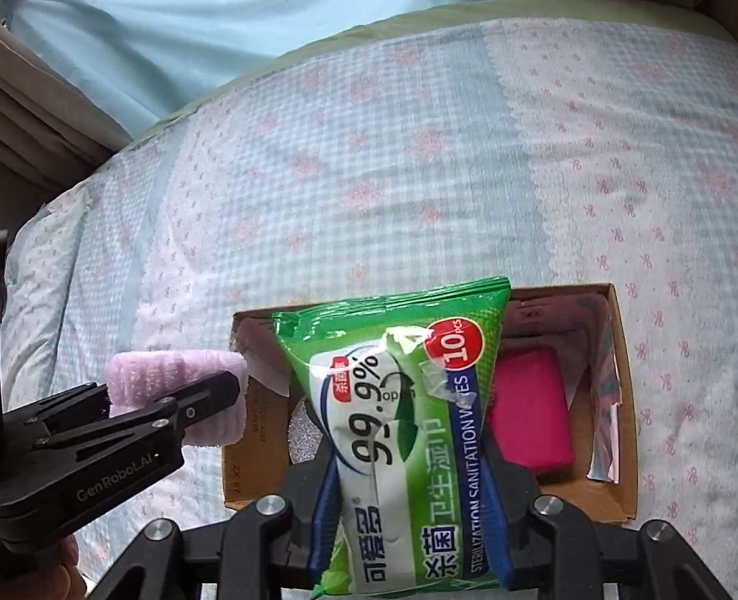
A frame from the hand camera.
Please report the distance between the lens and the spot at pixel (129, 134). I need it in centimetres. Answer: 94.3
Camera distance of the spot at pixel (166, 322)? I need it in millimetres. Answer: 517
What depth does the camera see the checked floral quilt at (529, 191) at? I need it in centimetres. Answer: 37.6
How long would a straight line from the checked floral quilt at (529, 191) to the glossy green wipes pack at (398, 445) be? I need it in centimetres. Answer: 36.2
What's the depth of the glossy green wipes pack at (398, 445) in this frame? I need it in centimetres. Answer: 9.4
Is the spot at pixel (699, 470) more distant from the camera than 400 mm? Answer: No
